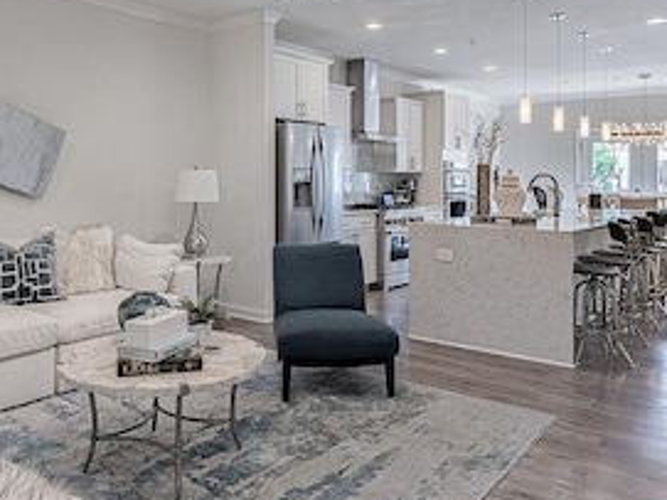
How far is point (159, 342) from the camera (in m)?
2.658
